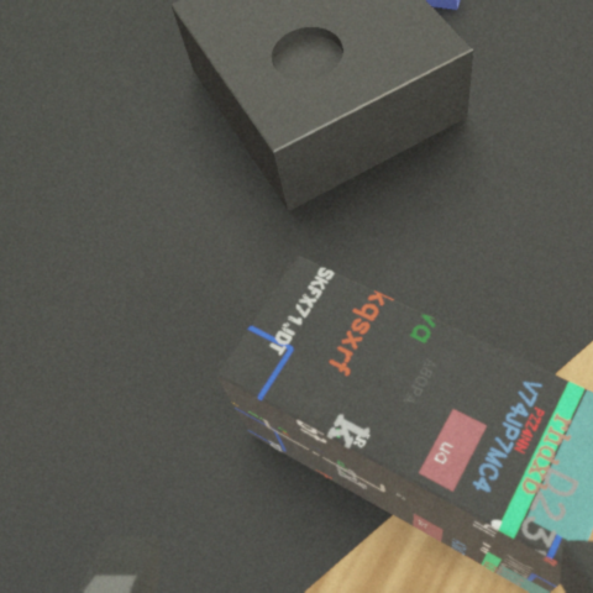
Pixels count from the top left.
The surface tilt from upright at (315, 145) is 0 degrees.
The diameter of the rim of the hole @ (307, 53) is 1 inch.
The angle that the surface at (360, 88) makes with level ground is 0 degrees.
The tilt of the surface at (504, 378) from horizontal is 0 degrees.
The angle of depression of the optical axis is 61 degrees.
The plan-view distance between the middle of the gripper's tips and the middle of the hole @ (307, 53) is 8 inches.
